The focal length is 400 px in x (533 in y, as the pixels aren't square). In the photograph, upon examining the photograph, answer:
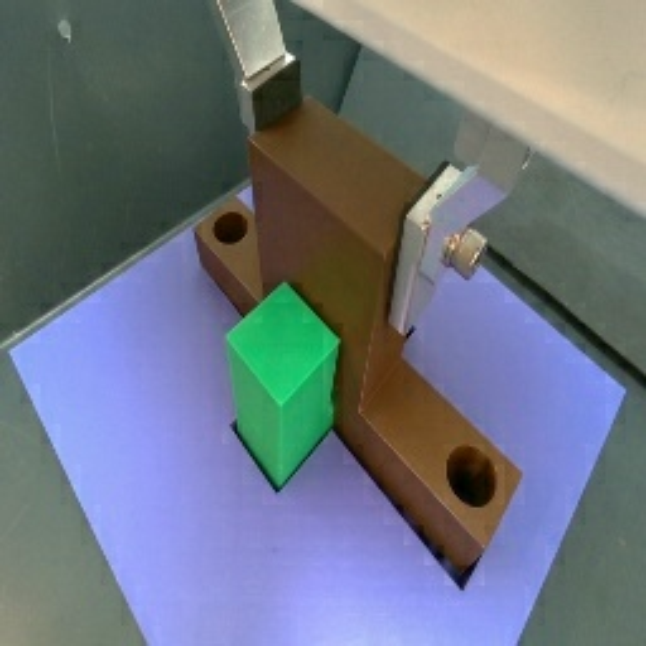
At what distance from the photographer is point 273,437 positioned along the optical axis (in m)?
0.148

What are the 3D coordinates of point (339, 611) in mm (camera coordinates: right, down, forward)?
(9, 83, 150)

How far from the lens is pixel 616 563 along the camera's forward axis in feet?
0.727

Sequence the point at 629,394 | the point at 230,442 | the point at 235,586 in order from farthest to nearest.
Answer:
the point at 629,394 > the point at 230,442 > the point at 235,586

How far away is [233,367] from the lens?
15.0cm

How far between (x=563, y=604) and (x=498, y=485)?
0.106m

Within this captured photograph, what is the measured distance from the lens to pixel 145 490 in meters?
0.165

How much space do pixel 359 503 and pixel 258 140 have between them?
0.118 metres

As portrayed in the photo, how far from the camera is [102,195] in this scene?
0.273 metres

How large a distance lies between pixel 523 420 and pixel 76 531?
9.23 inches

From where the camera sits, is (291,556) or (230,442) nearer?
(291,556)

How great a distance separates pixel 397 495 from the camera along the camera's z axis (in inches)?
6.74

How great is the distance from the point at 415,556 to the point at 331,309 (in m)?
0.087

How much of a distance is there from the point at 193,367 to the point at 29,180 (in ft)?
0.486

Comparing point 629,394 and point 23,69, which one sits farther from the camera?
point 629,394

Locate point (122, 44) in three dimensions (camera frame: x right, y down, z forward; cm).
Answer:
(-12.4, -13.4, 25.0)

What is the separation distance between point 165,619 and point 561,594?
20.2 centimetres

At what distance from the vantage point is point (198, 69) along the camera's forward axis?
0.948ft

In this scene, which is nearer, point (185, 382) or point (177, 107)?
point (185, 382)

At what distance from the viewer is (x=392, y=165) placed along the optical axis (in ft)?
0.424

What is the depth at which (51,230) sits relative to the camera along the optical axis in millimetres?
258

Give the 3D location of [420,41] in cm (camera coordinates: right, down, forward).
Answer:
(2.0, -4.0, 7.4)

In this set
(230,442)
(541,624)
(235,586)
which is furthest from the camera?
(541,624)
